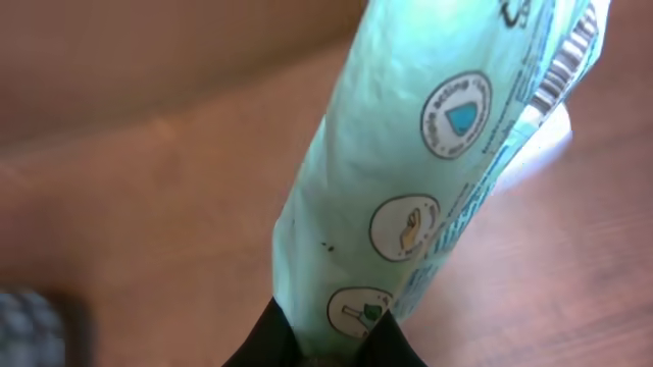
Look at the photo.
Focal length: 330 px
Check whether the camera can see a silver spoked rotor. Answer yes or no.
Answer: no
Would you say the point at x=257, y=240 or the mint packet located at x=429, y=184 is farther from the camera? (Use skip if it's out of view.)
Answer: the point at x=257, y=240
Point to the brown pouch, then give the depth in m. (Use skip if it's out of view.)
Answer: skip
